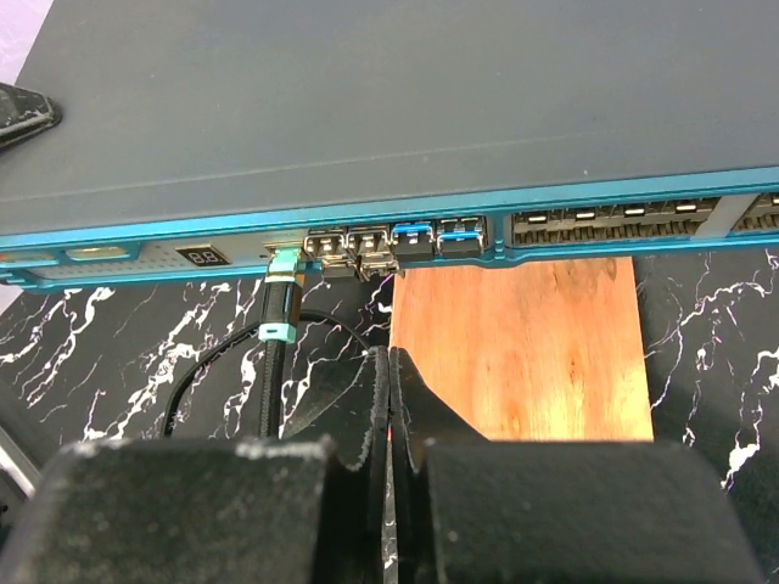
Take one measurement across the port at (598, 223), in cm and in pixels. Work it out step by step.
Physical size ≈ 5.8 cm
Opposite edges: (512, 230), (709, 215)
Size in the image = sqrt((709 - 512)^2 + (230 - 215)^2) = 198 px
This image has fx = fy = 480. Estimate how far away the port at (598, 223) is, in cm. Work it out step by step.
Distance from the camera = focal length * physical size / size in the image = 480 * 5.8 / 198 = 14.1 cm
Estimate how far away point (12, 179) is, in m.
0.19
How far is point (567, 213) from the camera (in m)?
0.15
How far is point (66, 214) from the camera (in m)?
0.17
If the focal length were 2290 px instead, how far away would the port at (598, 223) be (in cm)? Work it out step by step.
Distance from the camera = focal length * physical size / size in the image = 2290 * 5.8 / 198 = 67.1 cm
